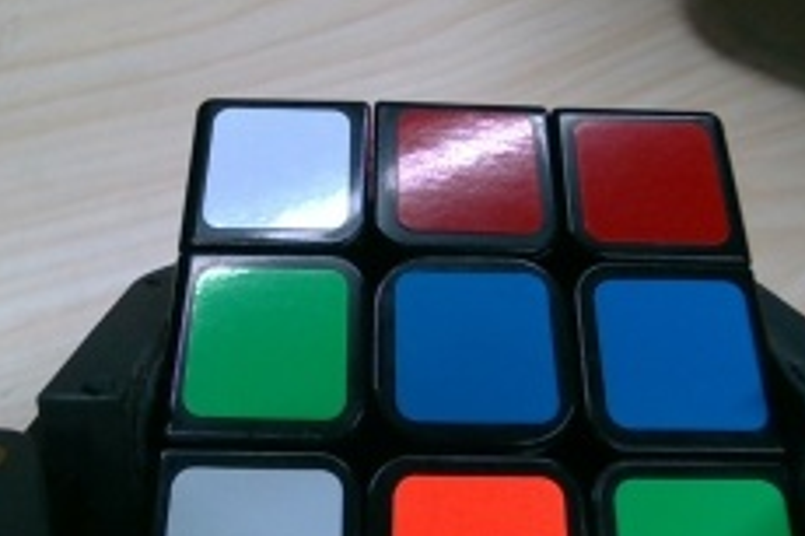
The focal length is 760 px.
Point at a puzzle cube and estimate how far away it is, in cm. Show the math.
Location: (474, 390)
Opposite edges: (164, 392), (776, 404)
Span in pixels = √((776 − 164)² + (404 − 392)²) = 612 px
Physical span ≈ 6.0 cm
Distance from the camera = focal length × physical span ÷ span in pixels = 760 × 6.0 ÷ 612 = 7.5 cm
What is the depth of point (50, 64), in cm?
21.7
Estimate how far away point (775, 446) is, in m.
0.072
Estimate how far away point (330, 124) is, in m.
0.089
